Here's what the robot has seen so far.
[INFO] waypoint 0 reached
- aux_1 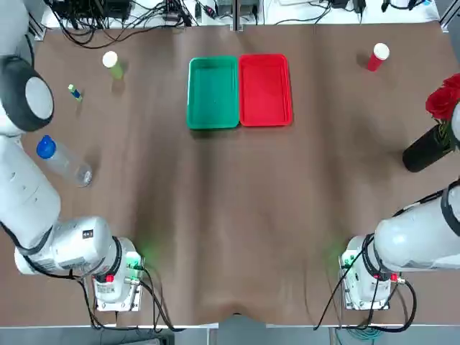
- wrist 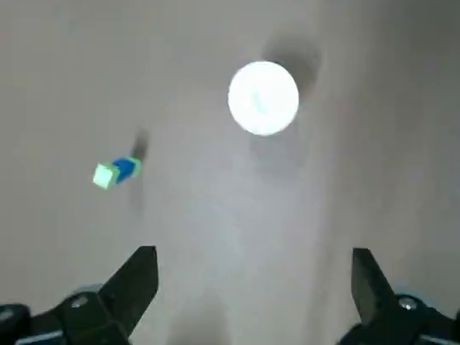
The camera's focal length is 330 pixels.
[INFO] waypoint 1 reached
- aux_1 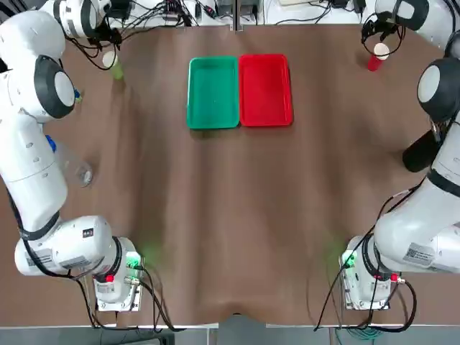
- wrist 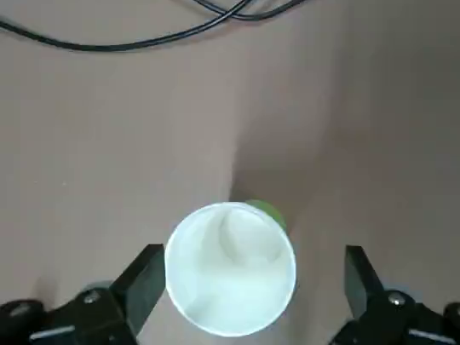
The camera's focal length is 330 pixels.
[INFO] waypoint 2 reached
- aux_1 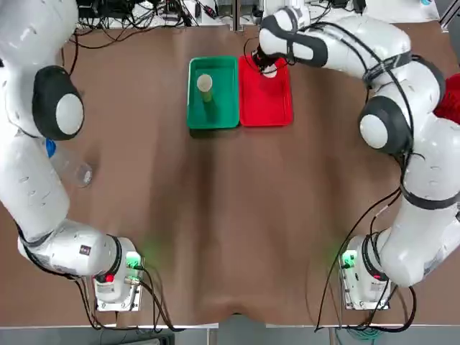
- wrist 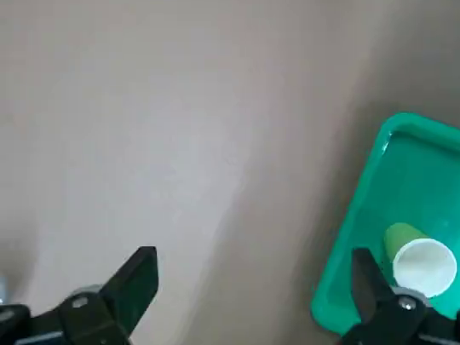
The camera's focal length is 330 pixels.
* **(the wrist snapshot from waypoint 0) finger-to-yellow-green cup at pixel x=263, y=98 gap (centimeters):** 20
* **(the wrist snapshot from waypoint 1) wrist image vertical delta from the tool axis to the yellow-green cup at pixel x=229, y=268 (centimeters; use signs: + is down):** 5
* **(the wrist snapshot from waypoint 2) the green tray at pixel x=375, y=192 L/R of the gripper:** right
